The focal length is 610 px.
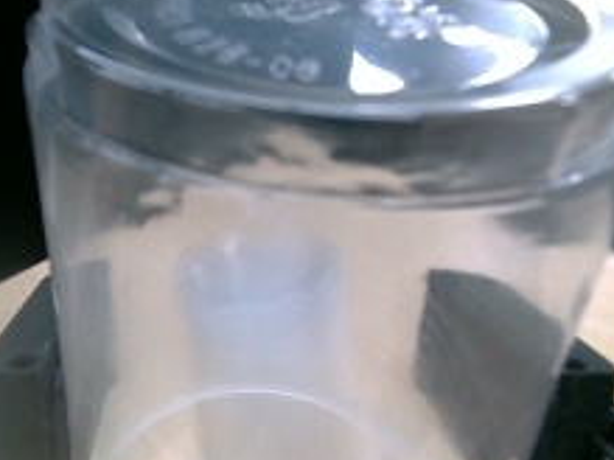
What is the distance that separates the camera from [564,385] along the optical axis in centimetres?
7.8

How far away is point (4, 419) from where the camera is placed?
0.066 meters

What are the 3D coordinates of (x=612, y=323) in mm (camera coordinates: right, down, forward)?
(189, 60, 412)

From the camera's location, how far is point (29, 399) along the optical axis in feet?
0.217

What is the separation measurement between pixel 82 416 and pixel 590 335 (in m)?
0.394

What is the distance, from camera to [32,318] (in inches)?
2.95

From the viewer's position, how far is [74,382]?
0.069 meters

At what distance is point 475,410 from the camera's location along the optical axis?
69 mm

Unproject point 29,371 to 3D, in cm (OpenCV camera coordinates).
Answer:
(-3.2, 1.6, 6.6)

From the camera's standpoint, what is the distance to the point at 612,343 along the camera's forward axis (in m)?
0.397

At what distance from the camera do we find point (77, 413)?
0.228 ft

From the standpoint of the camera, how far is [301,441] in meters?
0.065

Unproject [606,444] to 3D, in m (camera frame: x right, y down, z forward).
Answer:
(0.036, 0.026, 0.078)
